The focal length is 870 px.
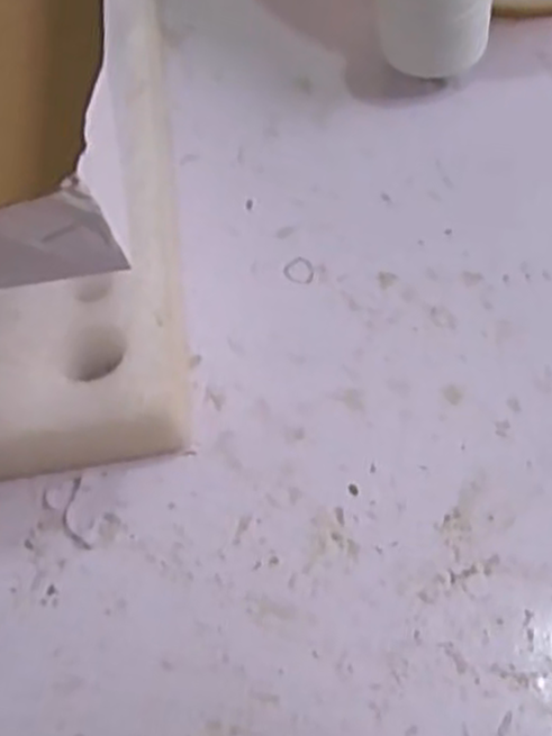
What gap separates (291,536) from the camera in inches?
14.11

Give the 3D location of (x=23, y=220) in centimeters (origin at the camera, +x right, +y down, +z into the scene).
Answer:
(-6.6, -3.8, 25.0)

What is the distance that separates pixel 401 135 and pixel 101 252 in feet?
0.817

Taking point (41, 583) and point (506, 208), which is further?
point (506, 208)

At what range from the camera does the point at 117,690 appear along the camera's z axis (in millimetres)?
334

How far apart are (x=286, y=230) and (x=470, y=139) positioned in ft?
0.357

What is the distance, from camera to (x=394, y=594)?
339mm

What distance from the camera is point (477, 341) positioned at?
1.302 ft

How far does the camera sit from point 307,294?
42.2 centimetres

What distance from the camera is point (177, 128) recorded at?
486 mm

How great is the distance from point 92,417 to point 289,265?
0.130 m

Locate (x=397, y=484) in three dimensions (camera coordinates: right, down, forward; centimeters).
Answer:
(5.2, 5.1, 36.5)

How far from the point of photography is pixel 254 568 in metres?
0.354

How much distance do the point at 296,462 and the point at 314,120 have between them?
0.202 metres

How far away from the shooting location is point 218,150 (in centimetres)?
47.5

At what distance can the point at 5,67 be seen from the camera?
340 millimetres

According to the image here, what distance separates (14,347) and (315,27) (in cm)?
26.0

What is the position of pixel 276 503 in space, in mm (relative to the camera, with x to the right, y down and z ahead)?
(1, 59, 367)

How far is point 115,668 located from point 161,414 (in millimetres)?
102

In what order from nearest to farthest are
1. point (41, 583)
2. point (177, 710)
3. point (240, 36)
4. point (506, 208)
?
1. point (177, 710)
2. point (41, 583)
3. point (506, 208)
4. point (240, 36)

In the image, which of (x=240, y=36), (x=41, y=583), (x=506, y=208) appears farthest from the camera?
(x=240, y=36)

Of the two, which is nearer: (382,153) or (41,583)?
(41,583)

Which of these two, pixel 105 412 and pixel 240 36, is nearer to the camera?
pixel 105 412
